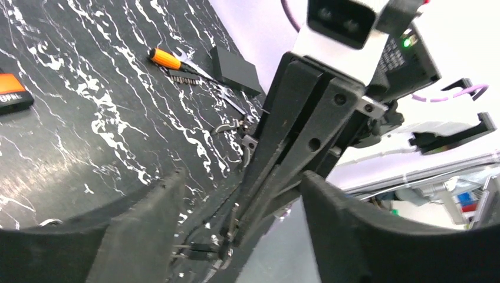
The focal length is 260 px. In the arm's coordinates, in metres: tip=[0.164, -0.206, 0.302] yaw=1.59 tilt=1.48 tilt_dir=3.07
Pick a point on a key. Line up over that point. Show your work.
Key: pixel (233, 226)
Spot straight below the gripper: (74, 241)
Offset right in the image ≈ 0.017 m
Offset up in the image ≈ -0.022 m, after correcting for the viewing angle (in raw pixels, the point is above the landing spot)
Image right, in the arm's axes = (cos(yaw), sin(yaw)) = (cos(1.59), sin(1.59)) = (-0.019, 1.000)
Image up, in the arm's axes = (-sin(yaw), cos(yaw)) = (-1.000, -0.019)
Move = offset right * image right + offset up * image up = 0.017 * (-0.019, 1.000) + (-0.022) * (-1.000, -0.019) = (0.022, 0.017) m
New position = tip + move = (0.164, -0.206) + (0.022, 0.017) = (0.186, -0.189) m
Length of the move = sqrt(0.022^2 + 0.017^2) = 0.028 m
Lined up before moving (within 0.02 m)? 0.028 >= 0.02, so no
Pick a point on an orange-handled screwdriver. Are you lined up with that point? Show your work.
Orange-handled screwdriver: pixel (162, 57)
Spot straight below the gripper: (74, 241)
Offset right in the image ≈ 0.037 m
Offset up in the image ≈ 0.358 m
Image right, in the arm's axes = (cos(yaw), sin(yaw)) = (cos(1.59), sin(1.59)) = (-0.019, 1.000)
Image up, in the arm's axes = (-sin(yaw), cos(yaw)) = (-1.000, -0.019)
Move = offset right * image right + offset up * image up = 0.037 * (-0.019, 1.000) + 0.358 * (-1.000, -0.019) = (-0.359, 0.030) m
New position = tip + move = (0.164, -0.206) + (-0.359, 0.030) = (-0.195, -0.176) m
Length of the move = sqrt((-0.359)^2 + 0.030^2) = 0.360 m
Lined up (within 0.02 m)? 0.360 >= 0.02, so no
